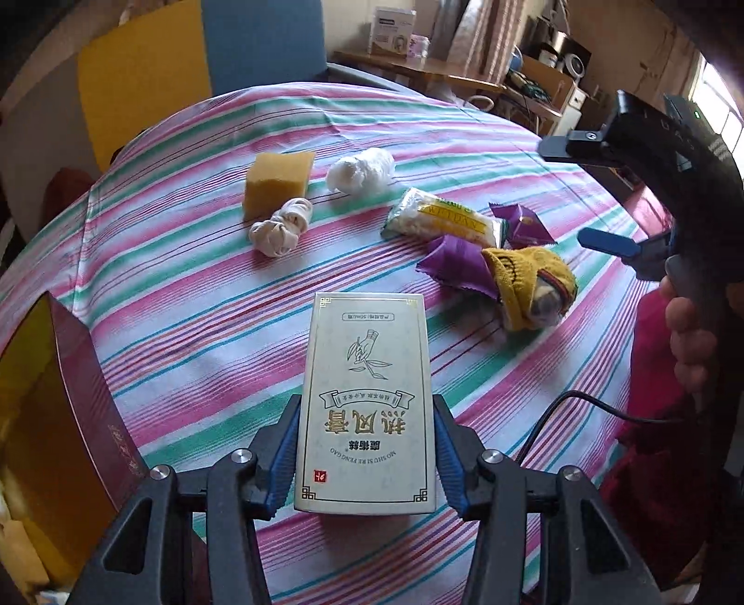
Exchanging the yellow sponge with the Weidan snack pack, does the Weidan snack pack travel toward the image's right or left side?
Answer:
Left.
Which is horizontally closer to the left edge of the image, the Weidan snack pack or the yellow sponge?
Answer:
The yellow sponge.
